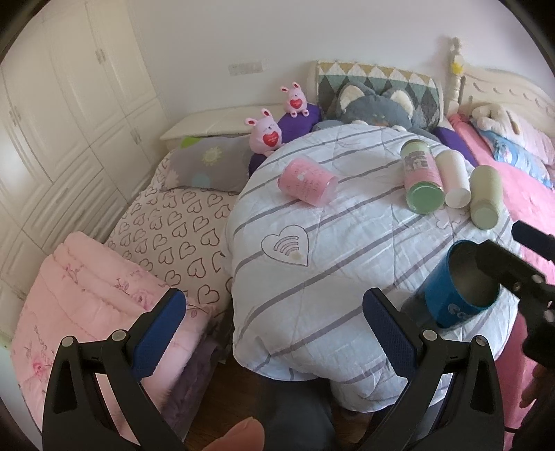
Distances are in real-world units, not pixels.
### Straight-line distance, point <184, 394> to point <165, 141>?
61.2 in

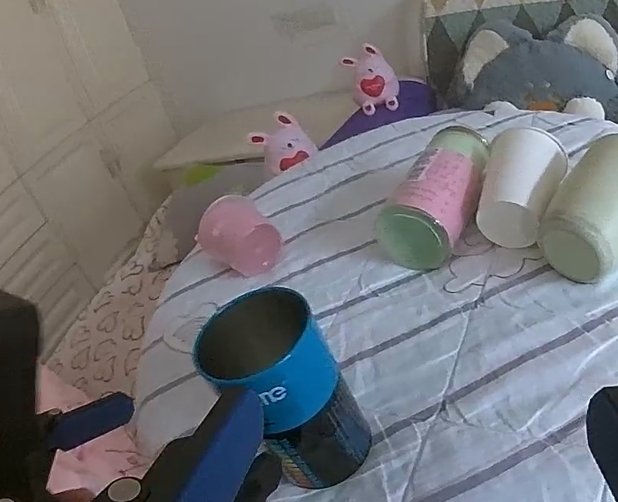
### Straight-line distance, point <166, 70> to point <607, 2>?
69.4 in

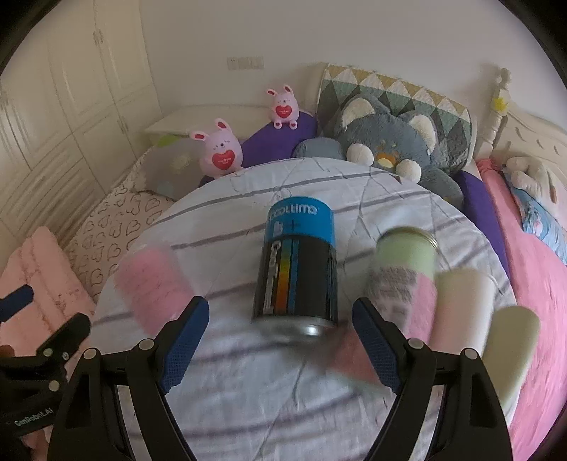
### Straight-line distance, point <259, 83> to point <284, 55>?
9.3 in

